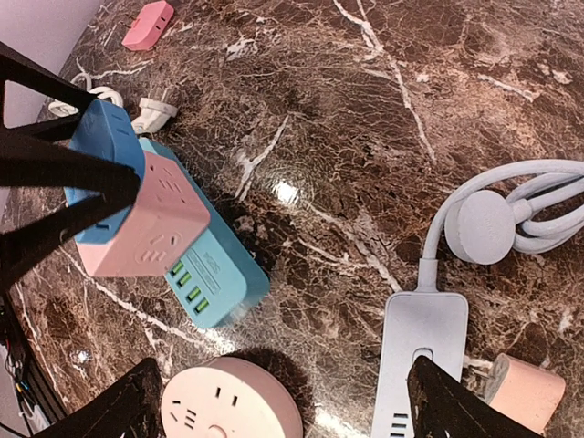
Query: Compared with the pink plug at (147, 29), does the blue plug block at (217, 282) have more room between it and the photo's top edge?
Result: Yes.
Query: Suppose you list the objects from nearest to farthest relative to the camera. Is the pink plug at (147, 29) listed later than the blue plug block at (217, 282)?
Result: Yes.
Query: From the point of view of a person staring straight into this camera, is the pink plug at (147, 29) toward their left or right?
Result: Right.
